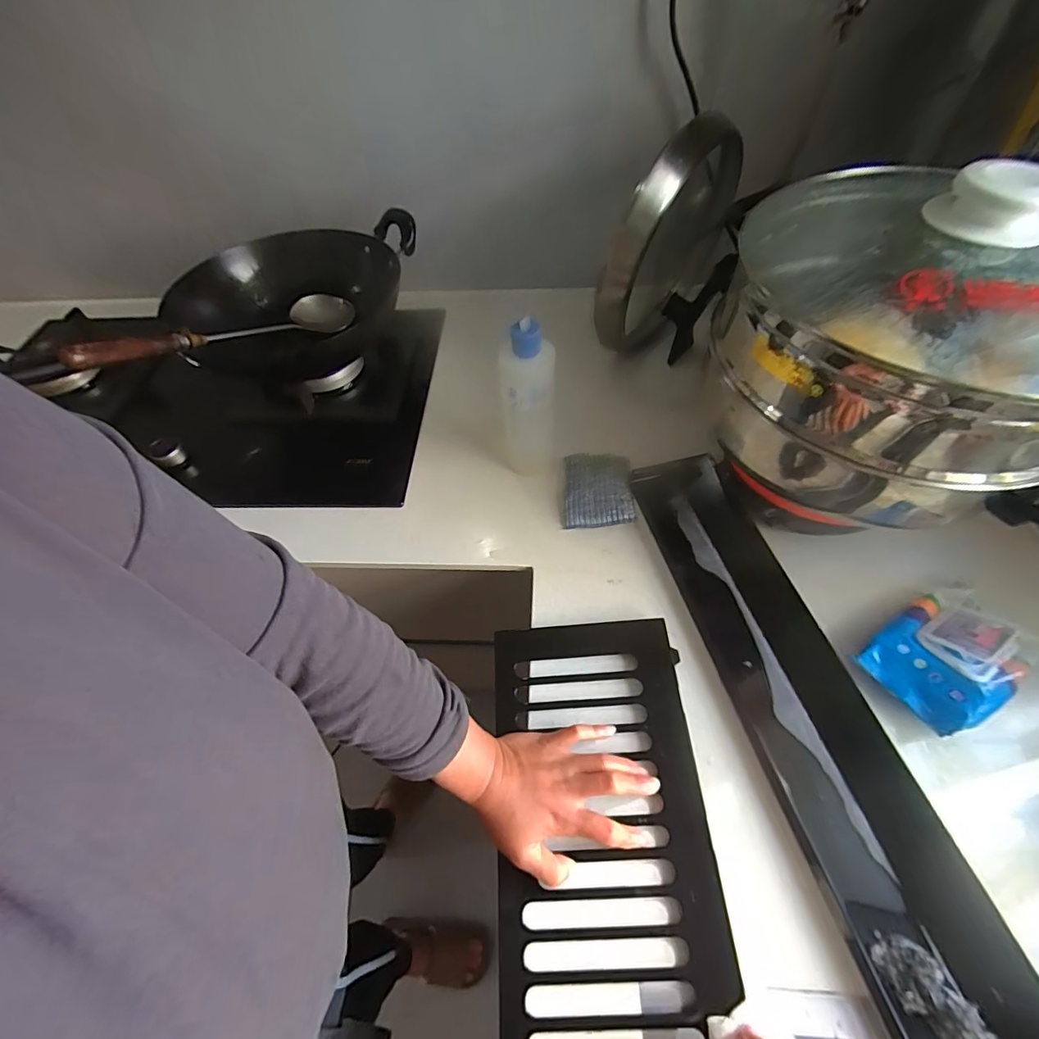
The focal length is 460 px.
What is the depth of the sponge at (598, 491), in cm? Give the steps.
Edge pixels: (598, 454), (598, 528)
Real span: about 9.8 cm
Span in the image = 528 - 454 = 74 px
Distance = focal length * real span / span in the image = 460 * 9.8 / 74 = 60.9 cm
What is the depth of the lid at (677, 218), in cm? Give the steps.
Edge pixels: (721, 113), (617, 352)
Real span: about 38.2 cm
Span in the image = sqrt((721 - 617)^2 + (352 - 113)^2) = 261 px
Distance = focal length * real span / span in the image = 460 * 38.2 / 261 = 67.3 cm
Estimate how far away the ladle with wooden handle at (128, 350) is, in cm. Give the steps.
Edge pixels: (58, 352), (355, 309)
Real span: about 38.9 cm
Span in the image = sqrt((355 - 58)^2 + (352 - 309)^2) = 300 px
Distance = focal length * real span / span in the image = 460 * 38.9 / 300 = 59.6 cm
